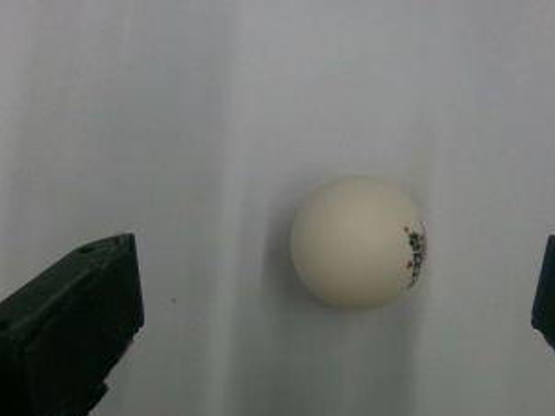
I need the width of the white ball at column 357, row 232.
~3.8 cm

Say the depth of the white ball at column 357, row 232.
~10.6 cm

